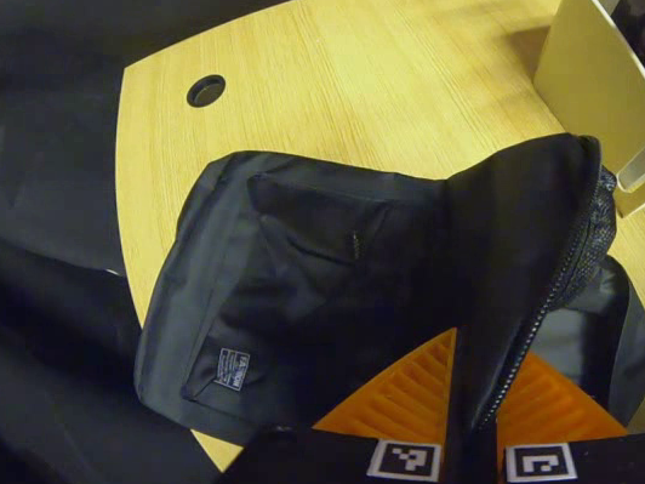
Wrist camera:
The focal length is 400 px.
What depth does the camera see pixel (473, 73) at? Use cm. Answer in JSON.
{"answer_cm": 41.3}

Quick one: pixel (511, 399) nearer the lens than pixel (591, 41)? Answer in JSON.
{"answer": true}

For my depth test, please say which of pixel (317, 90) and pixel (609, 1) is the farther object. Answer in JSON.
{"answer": "pixel (317, 90)"}

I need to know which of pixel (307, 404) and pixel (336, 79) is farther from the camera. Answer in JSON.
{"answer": "pixel (336, 79)"}

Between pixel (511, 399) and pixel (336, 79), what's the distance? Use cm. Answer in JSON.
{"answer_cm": 46.2}

